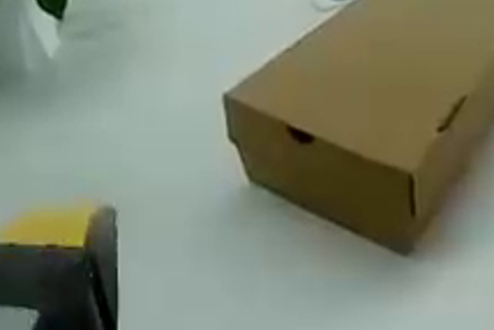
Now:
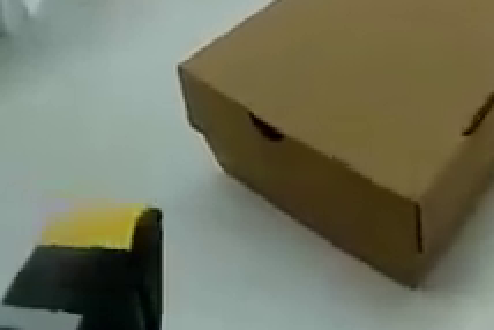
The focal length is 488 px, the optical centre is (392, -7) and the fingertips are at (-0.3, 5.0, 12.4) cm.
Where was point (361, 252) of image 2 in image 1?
[362, 229]
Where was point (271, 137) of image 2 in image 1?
[302, 141]
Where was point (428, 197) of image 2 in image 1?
[420, 170]
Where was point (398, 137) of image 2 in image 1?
[393, 134]
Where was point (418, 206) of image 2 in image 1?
[412, 178]
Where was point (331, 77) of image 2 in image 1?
[342, 98]
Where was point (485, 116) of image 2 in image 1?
[453, 119]
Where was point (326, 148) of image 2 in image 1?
[345, 144]
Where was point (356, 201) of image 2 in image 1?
[365, 182]
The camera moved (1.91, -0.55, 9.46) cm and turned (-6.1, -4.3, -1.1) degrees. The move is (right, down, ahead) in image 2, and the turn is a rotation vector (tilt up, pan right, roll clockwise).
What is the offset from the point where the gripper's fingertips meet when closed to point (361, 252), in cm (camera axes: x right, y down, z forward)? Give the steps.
In image 1: (362, 229)
Lens distortion: significant, but it mostly cancels in the depth
With the camera's turn undone = (362, 229) rotated by (6.1, 4.3, 1.1) degrees = (395, 167)
Parallax in y = 167 - 252 = -85 px
Pixels from centre = 167 - (-7) = 174 px
Depth = (focal length · move down - pixels from centre · move ahead) / parallax = (488 · (-0.55) - 174 · 9.46) / (-85) = (-268.4 - 1646.04) / (-85) = -1914.44 / (-85) = 22.5 cm
Right of the camera ≈ -1.6 cm
Down from the camera ≈ 13.3 cm
Offset = (right, down, depth) - fingertips = (-1.6, 13.3, 22.5) - (-0.3, 5.0, 12.4) = (-1.3, 8.3, 10.1) cm
Between the fingers? no
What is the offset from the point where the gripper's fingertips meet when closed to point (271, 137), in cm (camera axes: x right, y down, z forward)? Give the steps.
In image 1: (302, 141)
Lens distortion: significant, but it mostly cancels in the depth
With the camera's turn undone = (302, 141) rotated by (6.1, 4.3, 1.1) degrees = (339, 83)
Parallax in x = 339 - 271 = 68 px
Pixels from centre = 339 - 392 = -53 px
Depth = (focal length · move right - pixels from centre · move ahead) / parallax = (488 · 1.91 - (-53) · 9.46) / 68 = (932.08 - (-501.38)) / 68 = 1433.46 / 68 = 21.1 cm
Right of the camera ≈ -5.5 cm
Down from the camera ≈ 6.5 cm
Offset = (right, down, depth) - fingertips = (-5.5, 6.5, 21.1) - (-0.3, 5.0, 12.4) = (-5.2, 1.5, 8.7) cm
Between the fingers? no
